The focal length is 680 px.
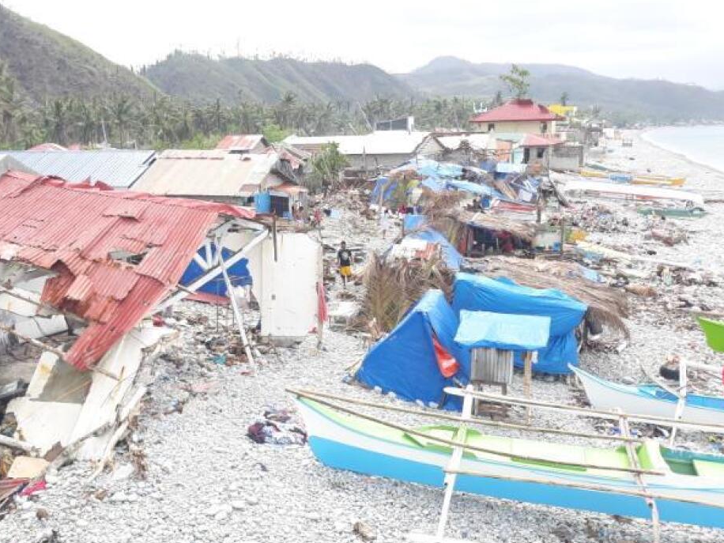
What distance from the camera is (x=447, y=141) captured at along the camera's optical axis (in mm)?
48859

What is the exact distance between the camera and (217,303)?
17668 millimetres

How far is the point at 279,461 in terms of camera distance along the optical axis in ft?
33.2

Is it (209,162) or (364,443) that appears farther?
(209,162)

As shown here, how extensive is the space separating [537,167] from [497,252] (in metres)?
27.0

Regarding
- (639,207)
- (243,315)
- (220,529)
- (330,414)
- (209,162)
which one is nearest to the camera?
(220,529)

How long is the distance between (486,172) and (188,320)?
26.2 m

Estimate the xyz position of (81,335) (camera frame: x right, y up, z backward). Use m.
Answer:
(-4.42, -1.01, -10.38)

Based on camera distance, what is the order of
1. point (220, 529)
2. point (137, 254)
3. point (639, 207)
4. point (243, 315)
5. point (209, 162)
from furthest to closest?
point (639, 207) → point (209, 162) → point (243, 315) → point (137, 254) → point (220, 529)

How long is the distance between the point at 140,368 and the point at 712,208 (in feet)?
158

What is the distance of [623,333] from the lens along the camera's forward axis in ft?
52.2

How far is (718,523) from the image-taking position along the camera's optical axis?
28.7 ft

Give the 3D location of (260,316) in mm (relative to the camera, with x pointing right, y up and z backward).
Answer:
(-2396, -1061, -15868)

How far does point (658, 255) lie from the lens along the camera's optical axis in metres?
30.5

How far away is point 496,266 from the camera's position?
18.2 metres

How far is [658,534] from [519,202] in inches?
1056

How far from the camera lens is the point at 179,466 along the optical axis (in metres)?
9.63

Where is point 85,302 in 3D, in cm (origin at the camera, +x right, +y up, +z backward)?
(-443, -49, -1056)

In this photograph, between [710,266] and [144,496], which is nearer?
[144,496]

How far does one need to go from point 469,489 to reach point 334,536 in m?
2.01

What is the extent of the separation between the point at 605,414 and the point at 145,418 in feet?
23.0

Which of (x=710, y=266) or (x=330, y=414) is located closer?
(x=330, y=414)

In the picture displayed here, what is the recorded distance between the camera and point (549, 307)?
1464cm
